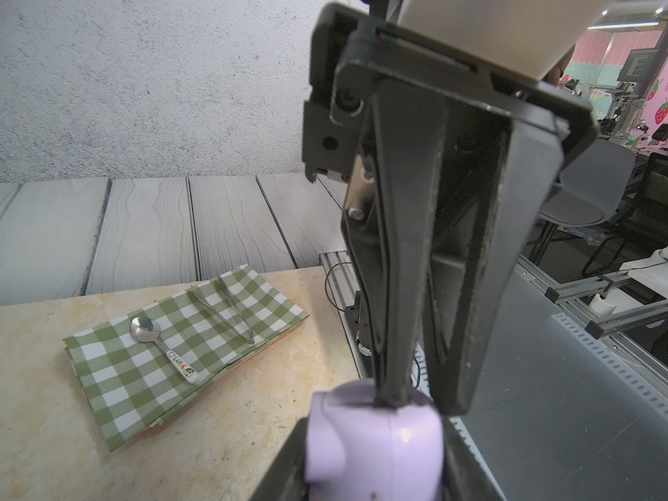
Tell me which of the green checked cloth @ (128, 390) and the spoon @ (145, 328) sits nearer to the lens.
The green checked cloth.

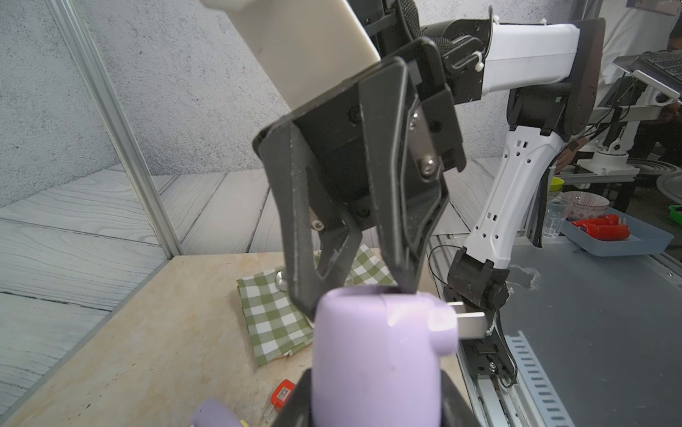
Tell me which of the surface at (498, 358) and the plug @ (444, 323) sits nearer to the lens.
The plug @ (444, 323).

